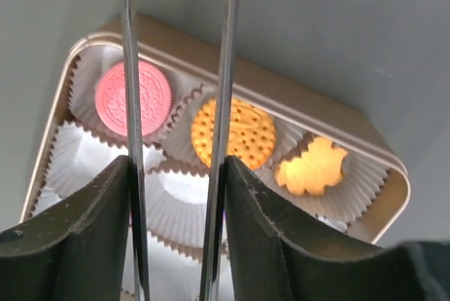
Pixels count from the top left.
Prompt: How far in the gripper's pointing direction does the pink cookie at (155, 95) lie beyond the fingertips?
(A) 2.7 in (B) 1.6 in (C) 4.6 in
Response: A

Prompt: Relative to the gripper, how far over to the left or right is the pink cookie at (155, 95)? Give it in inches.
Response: Left: 0.6 in.

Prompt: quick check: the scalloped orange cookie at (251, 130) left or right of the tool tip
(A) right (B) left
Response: A

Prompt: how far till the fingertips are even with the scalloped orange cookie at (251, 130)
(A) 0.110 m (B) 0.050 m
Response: B

